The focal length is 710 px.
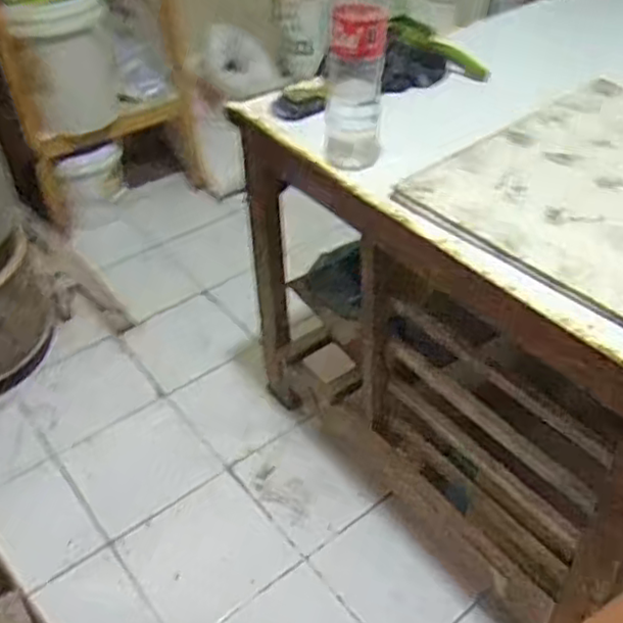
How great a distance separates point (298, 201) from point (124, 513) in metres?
0.92

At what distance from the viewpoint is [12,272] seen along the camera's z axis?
2242 millimetres

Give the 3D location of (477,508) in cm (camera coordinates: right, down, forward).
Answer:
(33.7, 39.8, 144.0)

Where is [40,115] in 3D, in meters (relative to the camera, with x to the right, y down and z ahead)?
(-0.934, -0.676, 2.506)

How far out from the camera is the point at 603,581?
1.08 m

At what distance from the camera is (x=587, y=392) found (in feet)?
3.05

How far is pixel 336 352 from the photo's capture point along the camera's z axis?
176.9 centimetres

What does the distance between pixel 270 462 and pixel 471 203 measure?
976 millimetres

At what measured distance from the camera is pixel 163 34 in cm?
271.5

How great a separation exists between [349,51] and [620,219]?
0.50 m

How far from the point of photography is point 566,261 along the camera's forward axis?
38.55 inches

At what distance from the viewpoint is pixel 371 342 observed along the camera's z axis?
151.5 centimetres

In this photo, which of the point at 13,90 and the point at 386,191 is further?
the point at 13,90

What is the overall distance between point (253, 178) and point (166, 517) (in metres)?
0.81

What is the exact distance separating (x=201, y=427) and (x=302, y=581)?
0.62 meters

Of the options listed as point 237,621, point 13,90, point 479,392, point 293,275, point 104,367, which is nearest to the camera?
point 479,392

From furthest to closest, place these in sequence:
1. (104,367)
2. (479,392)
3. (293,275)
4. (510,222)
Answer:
(104,367) > (293,275) > (479,392) > (510,222)

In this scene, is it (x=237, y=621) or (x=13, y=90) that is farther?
(x=13, y=90)

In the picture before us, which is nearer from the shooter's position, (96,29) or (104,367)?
(104,367)

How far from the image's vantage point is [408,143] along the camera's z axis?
1657 millimetres

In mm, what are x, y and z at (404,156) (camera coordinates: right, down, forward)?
(224, -371, 1695)

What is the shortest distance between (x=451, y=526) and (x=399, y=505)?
13.8 cm

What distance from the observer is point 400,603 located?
4.948 feet
